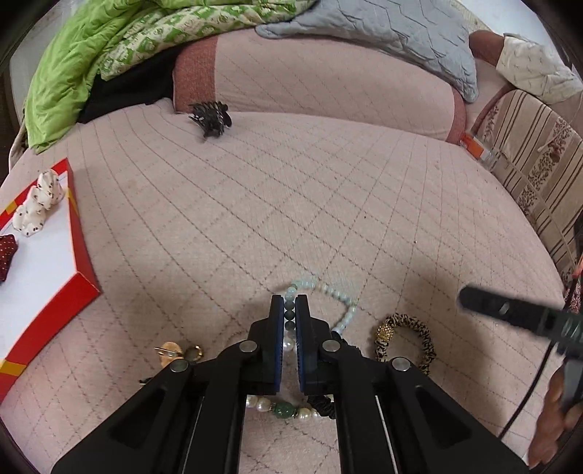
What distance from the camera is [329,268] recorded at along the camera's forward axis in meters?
0.183

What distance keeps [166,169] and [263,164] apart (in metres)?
0.121

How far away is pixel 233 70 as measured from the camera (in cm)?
33.0

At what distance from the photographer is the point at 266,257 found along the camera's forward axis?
17.9cm

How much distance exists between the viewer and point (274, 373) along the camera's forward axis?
0.225 feet

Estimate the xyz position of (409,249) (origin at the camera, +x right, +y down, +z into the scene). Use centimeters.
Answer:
(12.4, 0.6, 21.0)

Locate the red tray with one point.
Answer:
(78, 288)

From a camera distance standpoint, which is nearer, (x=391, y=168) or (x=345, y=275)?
(x=345, y=275)

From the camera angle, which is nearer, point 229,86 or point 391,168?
point 391,168

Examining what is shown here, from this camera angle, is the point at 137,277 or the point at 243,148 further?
the point at 243,148

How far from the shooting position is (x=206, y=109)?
10.78 inches

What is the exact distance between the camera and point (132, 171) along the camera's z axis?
8.85 inches

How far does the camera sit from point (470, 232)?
24.7cm

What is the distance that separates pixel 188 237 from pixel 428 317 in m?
0.224

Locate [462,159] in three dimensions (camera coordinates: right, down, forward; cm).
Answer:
(44.3, -21.5, 41.9)

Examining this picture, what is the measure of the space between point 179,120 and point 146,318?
0.357 meters

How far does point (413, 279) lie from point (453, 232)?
0.399 feet

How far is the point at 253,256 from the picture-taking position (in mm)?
178
